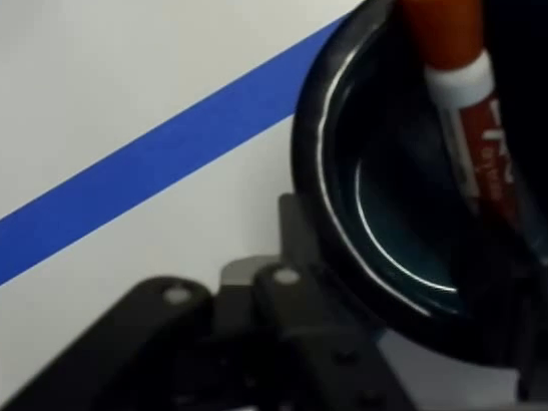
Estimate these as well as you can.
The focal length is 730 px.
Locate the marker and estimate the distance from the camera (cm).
(471, 131), 19.7 cm
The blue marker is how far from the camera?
I can't answer that: there isn't a blue marker in the photo.
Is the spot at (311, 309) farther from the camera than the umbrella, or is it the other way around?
The camera can't see the umbrella from here.
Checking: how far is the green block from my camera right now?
I can't spot any green block.
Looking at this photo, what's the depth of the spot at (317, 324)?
The depth is 10.8 cm.
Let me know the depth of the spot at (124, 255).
29.0 cm, roughly.
